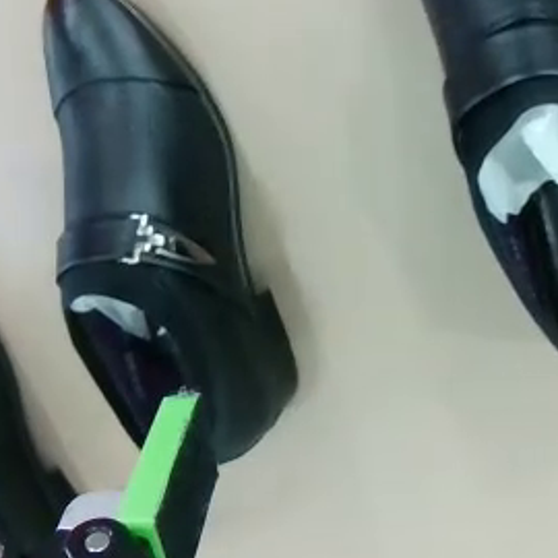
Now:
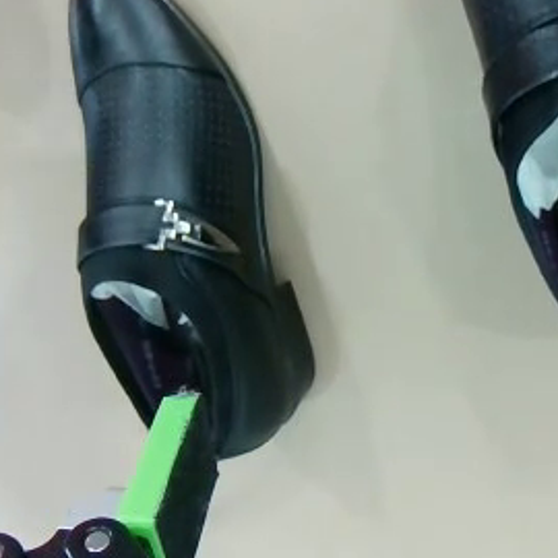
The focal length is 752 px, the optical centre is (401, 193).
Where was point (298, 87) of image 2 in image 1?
[270, 97]
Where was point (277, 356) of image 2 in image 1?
[258, 364]
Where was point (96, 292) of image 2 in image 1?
[76, 305]
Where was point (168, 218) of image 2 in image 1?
[142, 231]
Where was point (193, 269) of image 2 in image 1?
[168, 282]
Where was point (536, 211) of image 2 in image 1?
[502, 217]
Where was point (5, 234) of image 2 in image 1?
out of view
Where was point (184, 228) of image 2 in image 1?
[159, 241]
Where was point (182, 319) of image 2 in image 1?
[161, 330]
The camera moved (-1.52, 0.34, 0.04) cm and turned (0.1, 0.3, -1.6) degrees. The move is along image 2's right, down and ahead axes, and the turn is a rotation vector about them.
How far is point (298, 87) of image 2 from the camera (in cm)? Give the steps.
In image 1: (270, 97)
Lens distortion: small
Corrected for the turn = (270, 97) rotated by (-0.1, -0.3, 1.6) degrees = (269, 95)
Parallax in x = 269 - 298 = -29 px
Pixels from centre = 269 - 401 = -132 px
Depth = (focal length × move right - pixels from centre × move ahead) / parallax = (752 × (-1.52) - (-132) × 0.04) / (-29) = (-1143.04 - (-5.28)) / (-29) = -1137.76 / (-29) = 39.2 cm
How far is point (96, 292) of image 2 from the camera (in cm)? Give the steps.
In image 1: (76, 305)
Lens distortion: too large to triangulate
Depth by eye ≈ 34.4 cm
